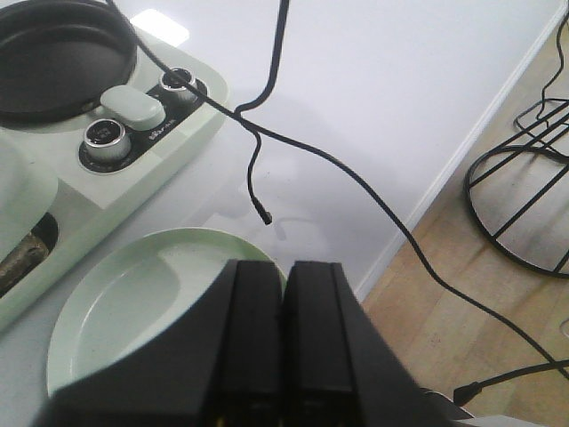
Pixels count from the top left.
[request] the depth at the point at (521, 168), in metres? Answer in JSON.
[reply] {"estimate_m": 1.511}
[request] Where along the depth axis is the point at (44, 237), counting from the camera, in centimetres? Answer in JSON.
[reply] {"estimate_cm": 32.6}
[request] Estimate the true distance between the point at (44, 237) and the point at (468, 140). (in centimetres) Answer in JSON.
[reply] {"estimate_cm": 41.8}
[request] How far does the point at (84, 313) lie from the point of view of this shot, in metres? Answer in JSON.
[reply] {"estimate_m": 0.344}
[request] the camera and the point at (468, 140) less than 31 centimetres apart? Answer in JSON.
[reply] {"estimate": false}
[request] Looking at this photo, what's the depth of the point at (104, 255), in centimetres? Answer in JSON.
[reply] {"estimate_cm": 38.2}
